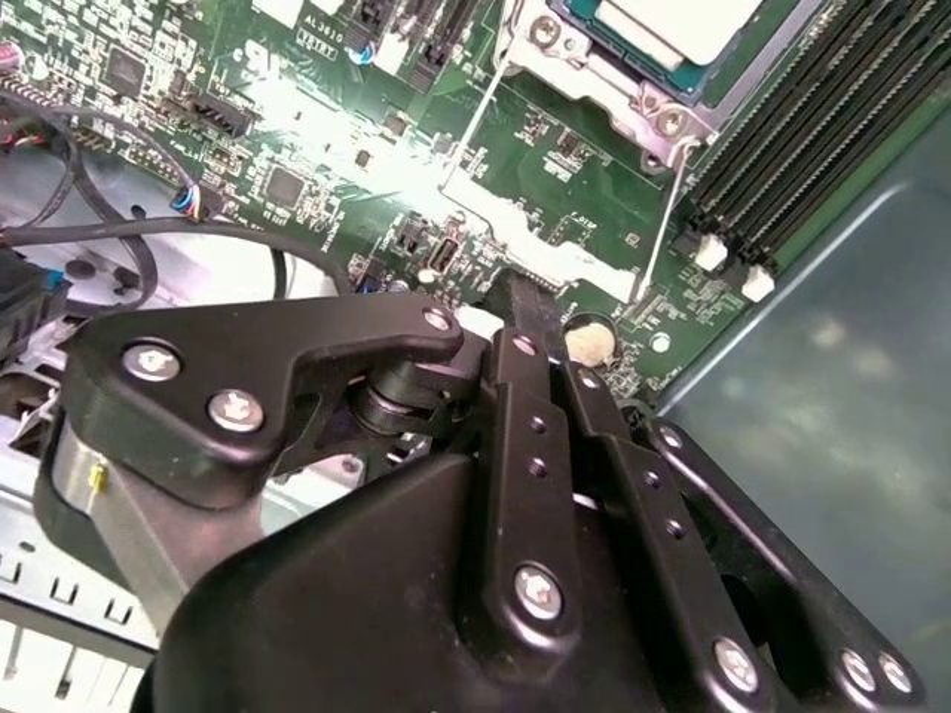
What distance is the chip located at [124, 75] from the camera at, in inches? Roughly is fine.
7
